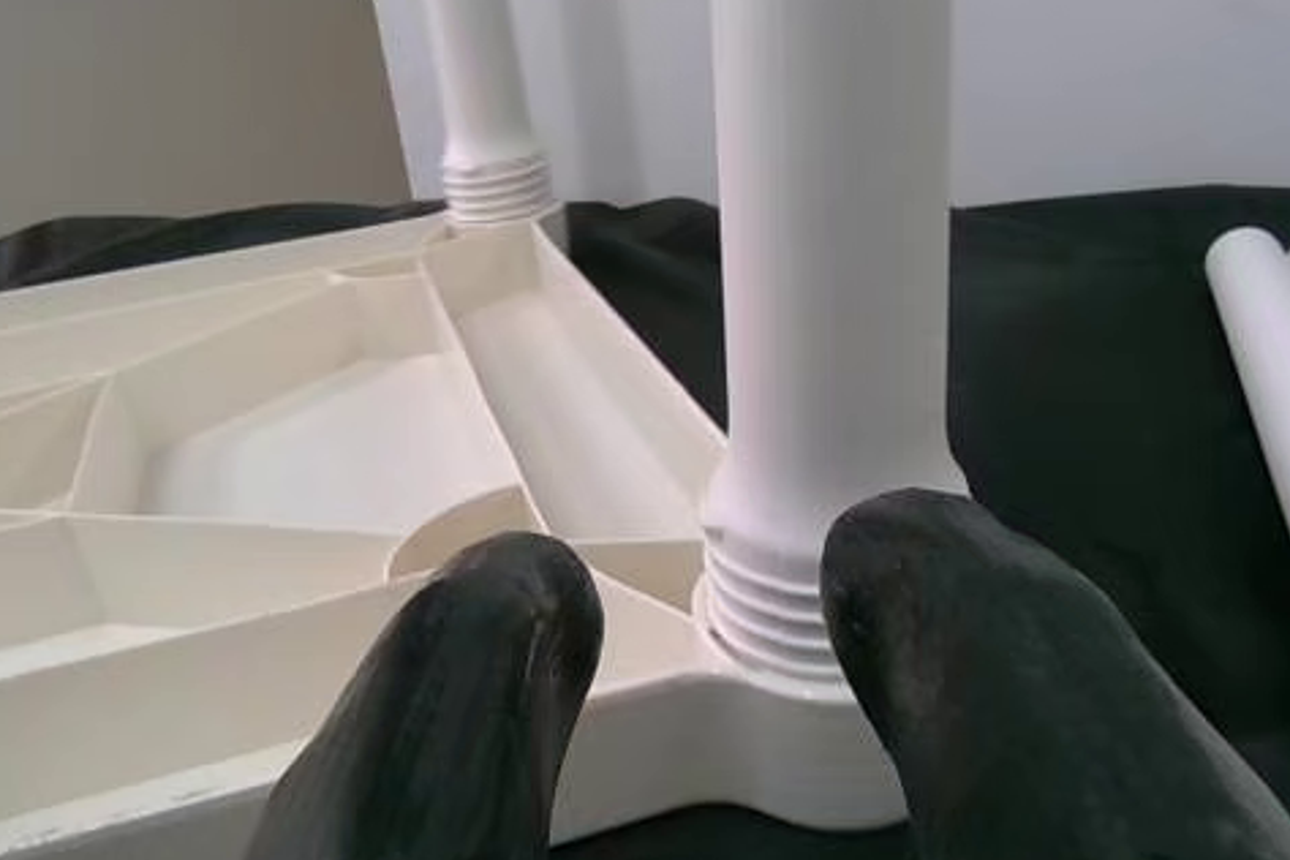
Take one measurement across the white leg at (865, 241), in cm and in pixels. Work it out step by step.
Real size ~ 3.2 cm
Edges: (725, 241), (945, 242)
Size in pixels = sqrt((945 - 725)**2 + (242 - 241)**2) = 220 px
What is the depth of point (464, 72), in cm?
39.5
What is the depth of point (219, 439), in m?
0.358
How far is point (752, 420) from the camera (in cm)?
17.6
